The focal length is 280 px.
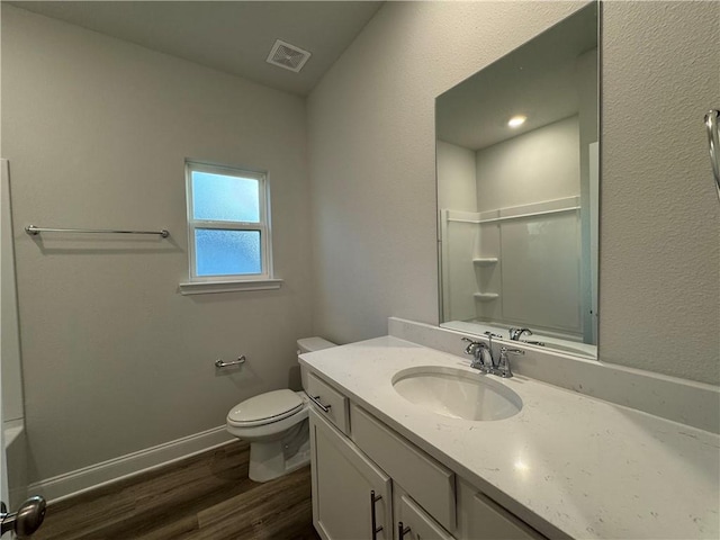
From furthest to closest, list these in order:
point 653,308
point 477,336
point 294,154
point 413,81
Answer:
point 294,154, point 413,81, point 477,336, point 653,308

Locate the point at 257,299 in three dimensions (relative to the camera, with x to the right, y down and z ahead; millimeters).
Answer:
(-794, 230, 2127)

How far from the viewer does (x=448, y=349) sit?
1.19 metres

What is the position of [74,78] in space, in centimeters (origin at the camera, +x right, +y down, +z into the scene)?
(-163, -109, 157)

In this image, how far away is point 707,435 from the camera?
0.60 meters

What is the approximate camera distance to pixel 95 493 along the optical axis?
1572 mm

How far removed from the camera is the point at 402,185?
1447 millimetres

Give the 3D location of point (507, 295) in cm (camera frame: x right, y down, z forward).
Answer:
(60, 10, 111)

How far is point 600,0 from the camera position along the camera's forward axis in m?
0.77

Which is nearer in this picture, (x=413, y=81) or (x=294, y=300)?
(x=413, y=81)

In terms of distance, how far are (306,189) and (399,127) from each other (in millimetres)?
1133

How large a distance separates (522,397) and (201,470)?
194 centimetres

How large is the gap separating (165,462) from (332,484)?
1.44m

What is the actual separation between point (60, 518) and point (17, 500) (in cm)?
21

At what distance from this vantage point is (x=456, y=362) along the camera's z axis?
1079mm

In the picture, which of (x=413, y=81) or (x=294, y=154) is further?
(x=294, y=154)

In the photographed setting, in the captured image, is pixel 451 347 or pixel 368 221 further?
pixel 368 221

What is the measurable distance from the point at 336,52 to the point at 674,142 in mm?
1867

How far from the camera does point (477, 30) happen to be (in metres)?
1.08

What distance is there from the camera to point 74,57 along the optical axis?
5.16ft

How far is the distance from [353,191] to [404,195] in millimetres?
485

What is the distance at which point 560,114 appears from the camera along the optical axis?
3.01 feet

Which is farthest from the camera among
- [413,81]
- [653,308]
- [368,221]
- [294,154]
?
[294,154]
